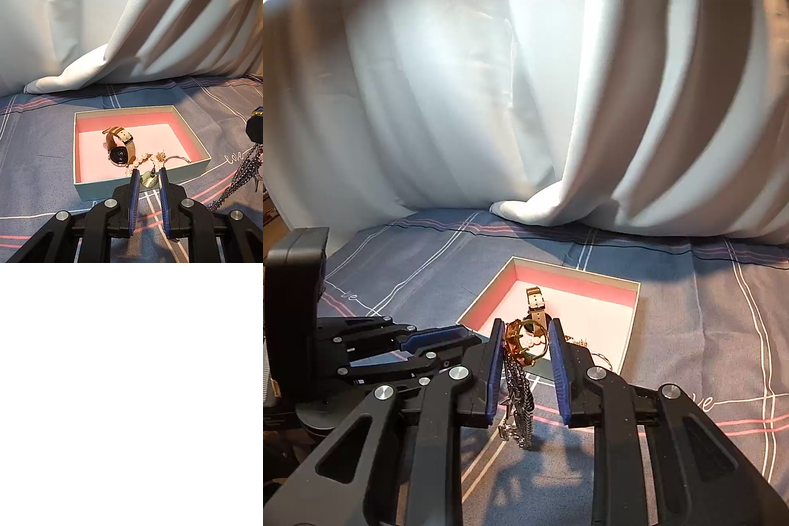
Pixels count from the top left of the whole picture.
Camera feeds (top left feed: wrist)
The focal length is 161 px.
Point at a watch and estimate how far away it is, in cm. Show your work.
Location: (120, 150)
Edges: (115, 126), (124, 166)
Apparent span = sqrt((124 - 115)^2 + (166 - 126)^2) = 41 px
True span ≈ 6.5 cm
Depth = focal length * true span / apparent span = 161 * 6.5 / 41 = 25.5 cm
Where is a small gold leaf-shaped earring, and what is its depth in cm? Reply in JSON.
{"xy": [149, 180], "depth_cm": 12.2}
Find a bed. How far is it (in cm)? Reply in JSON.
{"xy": [19, 165], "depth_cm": 21.1}
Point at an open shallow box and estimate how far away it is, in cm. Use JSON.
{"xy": [205, 162], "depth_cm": 22.9}
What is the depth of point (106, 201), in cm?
7.9
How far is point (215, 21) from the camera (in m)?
0.324
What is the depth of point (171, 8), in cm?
25.3
